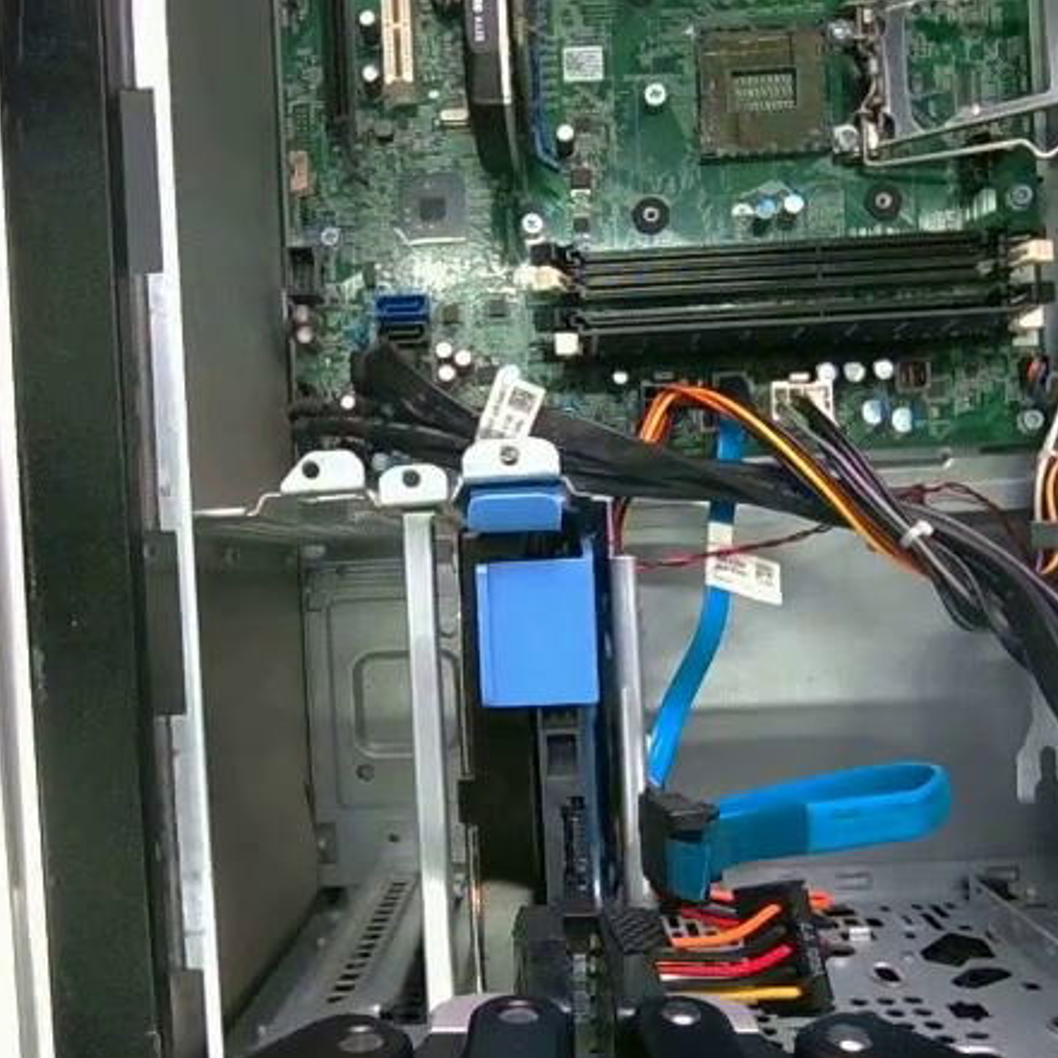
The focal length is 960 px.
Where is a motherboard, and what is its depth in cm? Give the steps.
Position in the image: (605, 195)
Opposite edges: (289, 223), (1037, 223)
Span in pixels = 1037 − 289 = 748 px
Actual span ≈ 24.5 cm
Depth = focal length × actual span ÷ span in pixels = 960 × 24.5 ÷ 748 = 31.4 cm
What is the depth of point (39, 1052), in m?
0.342
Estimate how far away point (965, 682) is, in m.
0.327
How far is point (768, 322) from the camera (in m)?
0.282
